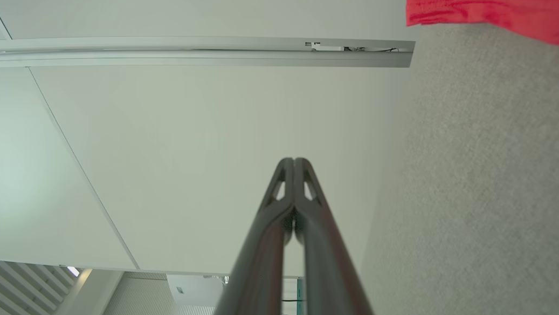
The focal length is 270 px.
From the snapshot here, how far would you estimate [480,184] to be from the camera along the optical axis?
0.609 ft

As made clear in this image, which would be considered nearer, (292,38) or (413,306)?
(413,306)

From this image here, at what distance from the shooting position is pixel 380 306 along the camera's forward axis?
1.398ft

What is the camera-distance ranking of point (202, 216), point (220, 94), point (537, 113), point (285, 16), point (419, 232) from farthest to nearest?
point (202, 216) > point (220, 94) > point (285, 16) > point (419, 232) > point (537, 113)

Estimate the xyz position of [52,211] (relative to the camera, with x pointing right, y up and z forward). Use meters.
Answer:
(-0.924, -0.218, 1.109)

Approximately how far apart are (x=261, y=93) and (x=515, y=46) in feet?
2.002

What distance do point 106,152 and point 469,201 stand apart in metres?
1.000

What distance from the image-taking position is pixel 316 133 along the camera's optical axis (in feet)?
2.538

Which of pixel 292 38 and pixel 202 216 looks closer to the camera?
pixel 292 38

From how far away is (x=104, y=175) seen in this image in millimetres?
947

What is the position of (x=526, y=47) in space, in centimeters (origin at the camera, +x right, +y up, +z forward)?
(14.9, 6.7, 14.3)

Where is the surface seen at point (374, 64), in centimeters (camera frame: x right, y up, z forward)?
(23.9, 23.2, 64.0)

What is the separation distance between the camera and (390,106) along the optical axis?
2.290 feet

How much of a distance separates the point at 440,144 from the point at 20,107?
1.120 meters

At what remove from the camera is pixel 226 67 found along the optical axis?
0.687 meters

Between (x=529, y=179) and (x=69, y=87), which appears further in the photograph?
(x=69, y=87)

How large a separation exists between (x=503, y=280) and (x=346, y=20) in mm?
583

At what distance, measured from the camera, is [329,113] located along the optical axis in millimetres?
731

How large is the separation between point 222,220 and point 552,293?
1004 mm

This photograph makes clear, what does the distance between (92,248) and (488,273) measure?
150.3cm

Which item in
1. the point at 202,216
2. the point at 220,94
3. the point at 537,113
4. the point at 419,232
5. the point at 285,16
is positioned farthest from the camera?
the point at 202,216

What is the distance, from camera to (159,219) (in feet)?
3.531

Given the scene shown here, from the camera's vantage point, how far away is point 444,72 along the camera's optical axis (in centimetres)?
24.2
